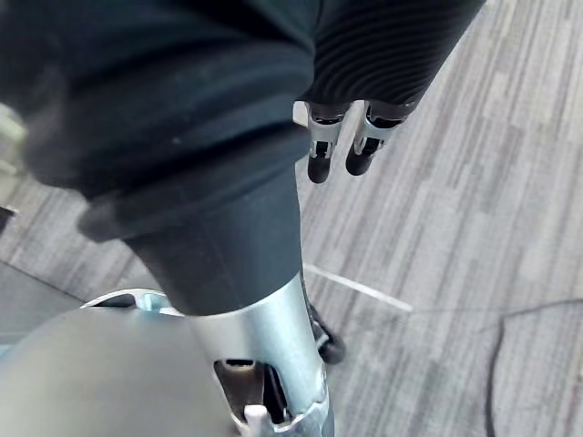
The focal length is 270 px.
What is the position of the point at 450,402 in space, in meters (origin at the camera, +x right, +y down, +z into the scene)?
(0.302, 0.316, 0.494)

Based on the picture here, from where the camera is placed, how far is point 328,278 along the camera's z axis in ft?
1.944

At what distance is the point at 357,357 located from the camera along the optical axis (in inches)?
21.26

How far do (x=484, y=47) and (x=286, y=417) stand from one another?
3.133 ft

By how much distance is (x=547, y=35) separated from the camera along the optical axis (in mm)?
678

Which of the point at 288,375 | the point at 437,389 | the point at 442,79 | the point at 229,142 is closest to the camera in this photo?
the point at 229,142

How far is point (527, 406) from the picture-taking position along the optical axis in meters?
0.473

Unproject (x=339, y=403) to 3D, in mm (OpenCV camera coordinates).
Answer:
(105, 333, 521)

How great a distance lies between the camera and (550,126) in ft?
2.004

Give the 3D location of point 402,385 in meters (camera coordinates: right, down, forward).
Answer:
(0.222, 0.294, 0.514)

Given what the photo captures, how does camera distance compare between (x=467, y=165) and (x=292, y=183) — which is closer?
(x=292, y=183)

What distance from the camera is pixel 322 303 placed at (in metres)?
0.580

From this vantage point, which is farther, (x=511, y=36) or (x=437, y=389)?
(x=511, y=36)

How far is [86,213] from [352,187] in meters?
0.622

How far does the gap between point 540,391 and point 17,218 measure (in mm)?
1270

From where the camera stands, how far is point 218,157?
45mm

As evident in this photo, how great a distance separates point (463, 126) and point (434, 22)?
2.391 ft

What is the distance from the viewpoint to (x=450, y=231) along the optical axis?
0.580m

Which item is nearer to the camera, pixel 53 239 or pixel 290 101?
pixel 290 101

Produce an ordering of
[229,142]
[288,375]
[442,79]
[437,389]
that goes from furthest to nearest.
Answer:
[442,79]
[437,389]
[288,375]
[229,142]

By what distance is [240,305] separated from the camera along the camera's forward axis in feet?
0.210

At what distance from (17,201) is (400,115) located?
1.040 metres

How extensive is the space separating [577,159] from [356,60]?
808mm
